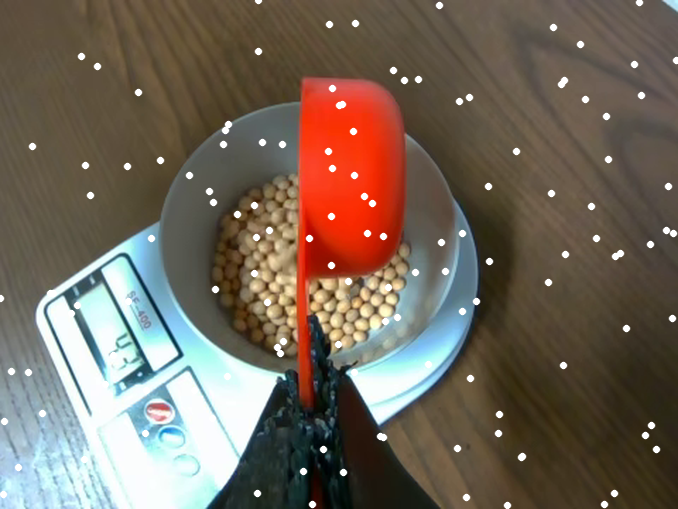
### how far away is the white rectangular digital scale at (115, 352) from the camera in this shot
It's about 22.6 cm away.

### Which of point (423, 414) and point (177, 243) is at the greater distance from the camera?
point (423, 414)

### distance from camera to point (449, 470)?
Its depth is about 23.1 cm.

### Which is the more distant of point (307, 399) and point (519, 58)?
Point (519, 58) is further.

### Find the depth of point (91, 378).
22.3 cm, roughly.

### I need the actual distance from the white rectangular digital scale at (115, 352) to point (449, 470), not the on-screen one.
It comes to 17.8 cm.

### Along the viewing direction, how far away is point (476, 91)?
I'd estimate 31.2 cm.

